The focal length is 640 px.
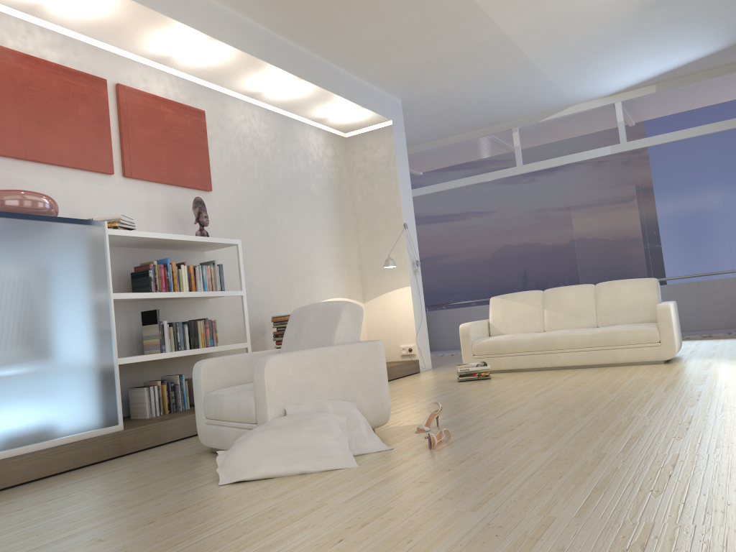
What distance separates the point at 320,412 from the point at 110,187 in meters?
2.88

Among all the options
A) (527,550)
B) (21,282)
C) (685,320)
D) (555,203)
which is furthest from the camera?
(555,203)

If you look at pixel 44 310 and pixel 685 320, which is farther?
pixel 685 320

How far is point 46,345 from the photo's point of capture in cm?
381

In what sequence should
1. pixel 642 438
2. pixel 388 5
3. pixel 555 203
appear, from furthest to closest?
1. pixel 555 203
2. pixel 388 5
3. pixel 642 438

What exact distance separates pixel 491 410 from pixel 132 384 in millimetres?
2830

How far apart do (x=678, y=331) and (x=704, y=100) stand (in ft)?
16.7

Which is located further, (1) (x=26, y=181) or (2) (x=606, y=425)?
(1) (x=26, y=181)

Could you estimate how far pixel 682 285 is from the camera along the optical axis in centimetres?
881

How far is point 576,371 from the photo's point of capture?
6.25m

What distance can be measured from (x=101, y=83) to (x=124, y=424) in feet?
9.00

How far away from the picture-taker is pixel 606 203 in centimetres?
933

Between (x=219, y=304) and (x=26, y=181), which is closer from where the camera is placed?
(x=26, y=181)

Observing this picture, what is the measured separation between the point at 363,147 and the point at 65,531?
6564 mm

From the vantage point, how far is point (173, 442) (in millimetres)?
4509

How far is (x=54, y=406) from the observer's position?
3.80m

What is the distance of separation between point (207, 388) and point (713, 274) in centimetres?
737

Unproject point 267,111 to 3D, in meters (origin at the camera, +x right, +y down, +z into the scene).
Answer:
(-1.13, -1.84, 7.11)

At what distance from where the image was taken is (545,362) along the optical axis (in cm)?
660

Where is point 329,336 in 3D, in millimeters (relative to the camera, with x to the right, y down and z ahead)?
(-236, 368, 3910)

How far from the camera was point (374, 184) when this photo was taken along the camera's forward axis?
27.2 ft

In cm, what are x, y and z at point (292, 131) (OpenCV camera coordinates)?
(-89, -170, 748)

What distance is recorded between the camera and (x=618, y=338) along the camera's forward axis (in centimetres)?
623
